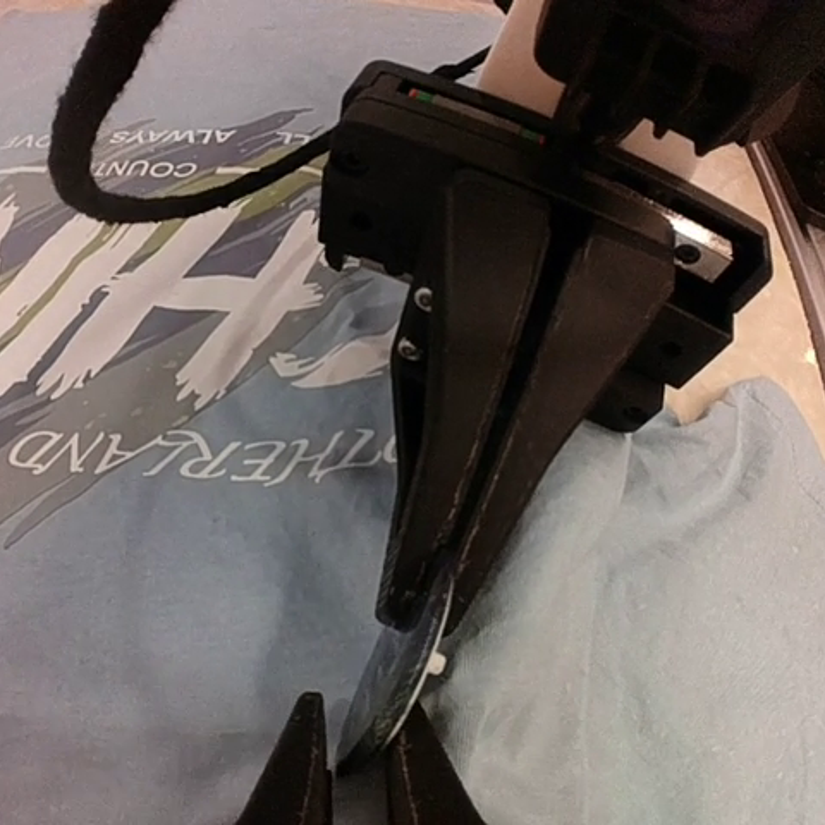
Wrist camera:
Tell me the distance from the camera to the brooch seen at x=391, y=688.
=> approx. 88 mm
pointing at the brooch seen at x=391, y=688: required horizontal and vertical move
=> 5 mm to the right; 10 mm up
